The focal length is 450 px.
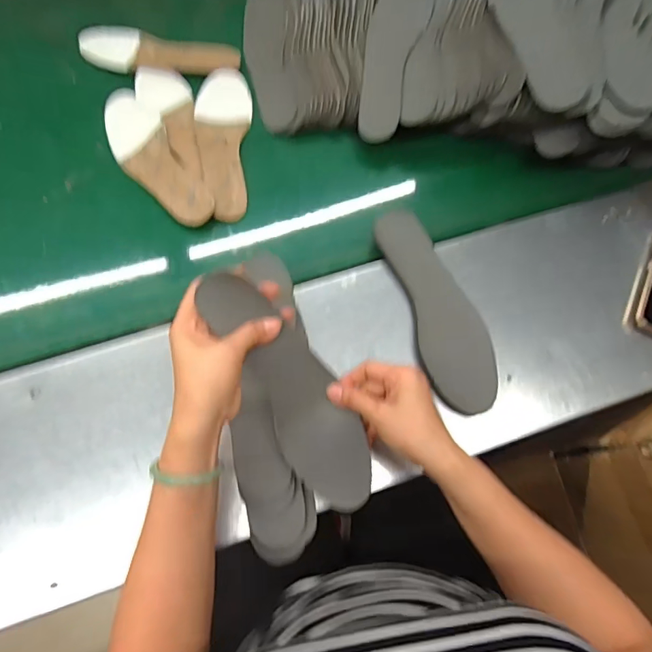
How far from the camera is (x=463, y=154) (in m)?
0.659

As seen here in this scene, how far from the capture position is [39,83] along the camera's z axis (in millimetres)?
655

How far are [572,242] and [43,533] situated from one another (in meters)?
0.689

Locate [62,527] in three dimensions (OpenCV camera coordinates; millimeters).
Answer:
(-267, 204, 446)

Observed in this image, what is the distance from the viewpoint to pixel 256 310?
1.302 ft

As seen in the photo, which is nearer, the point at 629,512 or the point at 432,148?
the point at 629,512

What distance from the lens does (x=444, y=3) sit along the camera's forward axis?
0.617 m

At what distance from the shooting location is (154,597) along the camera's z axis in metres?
0.345

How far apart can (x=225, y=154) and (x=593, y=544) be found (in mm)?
703

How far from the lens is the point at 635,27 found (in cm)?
57.6

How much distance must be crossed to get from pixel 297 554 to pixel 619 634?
266mm

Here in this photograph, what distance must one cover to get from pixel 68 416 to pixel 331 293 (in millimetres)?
323

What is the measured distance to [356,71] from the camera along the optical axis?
0.652 meters

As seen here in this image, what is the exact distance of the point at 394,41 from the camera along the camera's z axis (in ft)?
2.073

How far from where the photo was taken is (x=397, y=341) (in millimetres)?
522

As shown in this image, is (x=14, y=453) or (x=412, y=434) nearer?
(x=412, y=434)

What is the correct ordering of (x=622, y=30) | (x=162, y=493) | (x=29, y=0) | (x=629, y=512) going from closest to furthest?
1. (x=162, y=493)
2. (x=629, y=512)
3. (x=622, y=30)
4. (x=29, y=0)

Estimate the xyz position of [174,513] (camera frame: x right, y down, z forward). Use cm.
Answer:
(-12.1, 14.9, 35.4)

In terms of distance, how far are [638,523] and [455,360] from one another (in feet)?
0.837

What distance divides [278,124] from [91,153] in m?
0.270

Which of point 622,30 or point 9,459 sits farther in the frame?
point 622,30

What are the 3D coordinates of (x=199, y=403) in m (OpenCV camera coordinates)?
(-0.101, 0.061, 0.354)

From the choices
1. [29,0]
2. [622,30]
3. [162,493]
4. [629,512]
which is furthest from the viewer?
[29,0]
